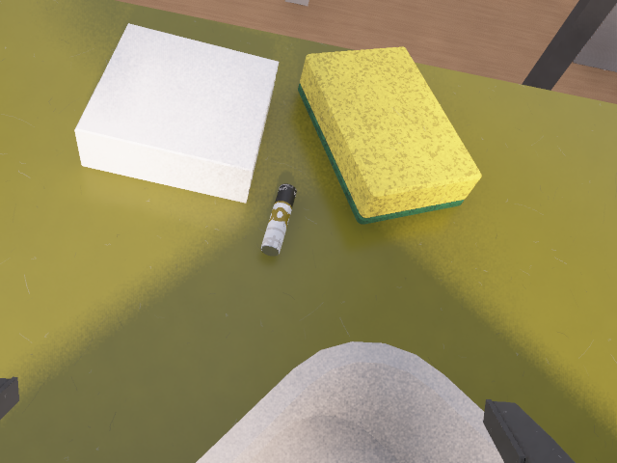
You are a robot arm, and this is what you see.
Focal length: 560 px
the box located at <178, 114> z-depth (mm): 308
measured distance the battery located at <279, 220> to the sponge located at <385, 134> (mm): 83
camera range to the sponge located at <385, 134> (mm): 332
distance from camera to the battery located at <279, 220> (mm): 309
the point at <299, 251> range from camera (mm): 313
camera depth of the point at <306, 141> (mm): 358
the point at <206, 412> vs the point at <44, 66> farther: point at <44, 66>
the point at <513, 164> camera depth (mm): 386
